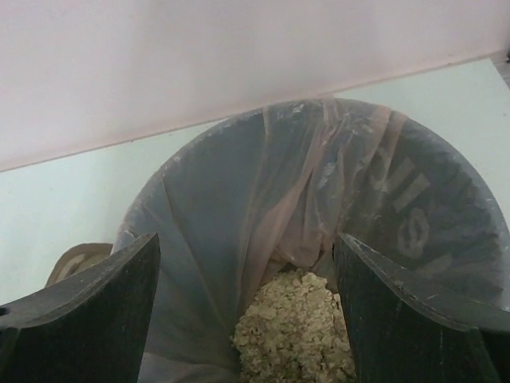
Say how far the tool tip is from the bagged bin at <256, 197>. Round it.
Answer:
approx. 19 cm
